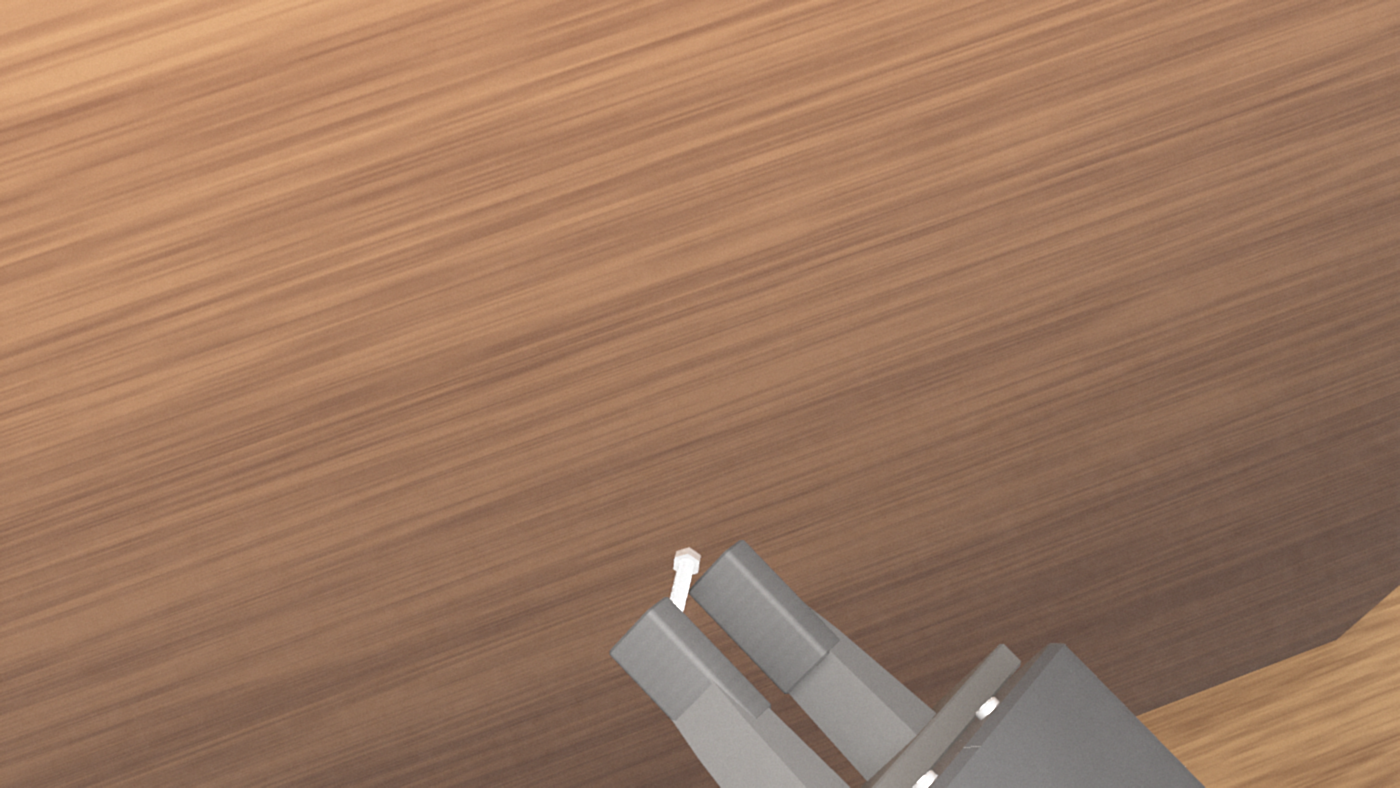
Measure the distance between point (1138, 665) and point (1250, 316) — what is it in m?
0.635

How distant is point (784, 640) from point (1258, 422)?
47.9 cm

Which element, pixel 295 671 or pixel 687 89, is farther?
pixel 295 671

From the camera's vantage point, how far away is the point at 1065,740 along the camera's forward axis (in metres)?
0.418

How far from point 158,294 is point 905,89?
0.515ft

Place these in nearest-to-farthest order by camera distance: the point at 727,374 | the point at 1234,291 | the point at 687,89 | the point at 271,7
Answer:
the point at 271,7 < the point at 687,89 < the point at 727,374 < the point at 1234,291

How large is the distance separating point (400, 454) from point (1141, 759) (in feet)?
0.687

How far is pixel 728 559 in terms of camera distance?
434 millimetres

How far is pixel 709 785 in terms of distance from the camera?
116.3 cm

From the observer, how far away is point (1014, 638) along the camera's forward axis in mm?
1099

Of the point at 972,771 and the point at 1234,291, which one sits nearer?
the point at 972,771

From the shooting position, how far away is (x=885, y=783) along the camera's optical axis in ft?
1.331

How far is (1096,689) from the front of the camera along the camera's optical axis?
1.439ft

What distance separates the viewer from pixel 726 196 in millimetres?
487

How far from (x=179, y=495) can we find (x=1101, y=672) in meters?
0.860

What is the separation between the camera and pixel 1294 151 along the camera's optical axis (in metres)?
0.596

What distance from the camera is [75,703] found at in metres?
0.645

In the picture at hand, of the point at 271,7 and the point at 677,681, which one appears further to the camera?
the point at 677,681

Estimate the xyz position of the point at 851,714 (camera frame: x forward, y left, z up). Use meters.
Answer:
(0.433, -0.029, -0.061)

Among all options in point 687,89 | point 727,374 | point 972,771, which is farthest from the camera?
point 727,374

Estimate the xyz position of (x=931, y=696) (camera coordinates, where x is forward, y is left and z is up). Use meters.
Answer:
(1.163, -0.119, -0.155)

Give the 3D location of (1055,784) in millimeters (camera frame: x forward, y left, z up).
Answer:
(406, -64, -70)

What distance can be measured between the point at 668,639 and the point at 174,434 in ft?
0.477
